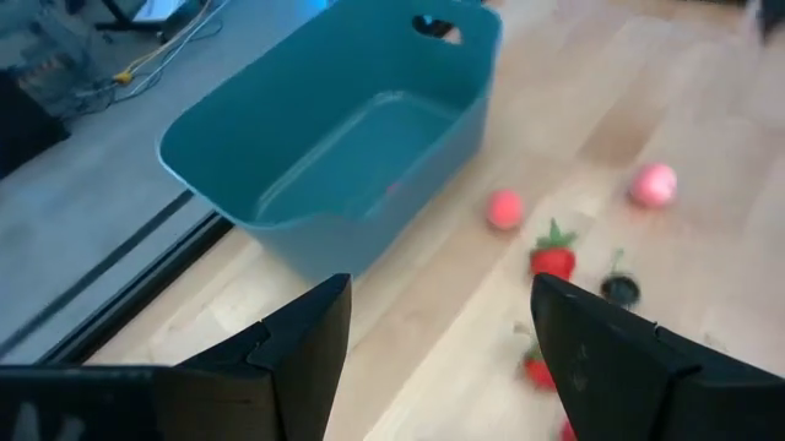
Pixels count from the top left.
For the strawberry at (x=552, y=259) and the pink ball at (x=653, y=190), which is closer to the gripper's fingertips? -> strawberry
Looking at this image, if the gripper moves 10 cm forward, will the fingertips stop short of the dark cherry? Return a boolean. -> True
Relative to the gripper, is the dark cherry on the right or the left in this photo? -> right
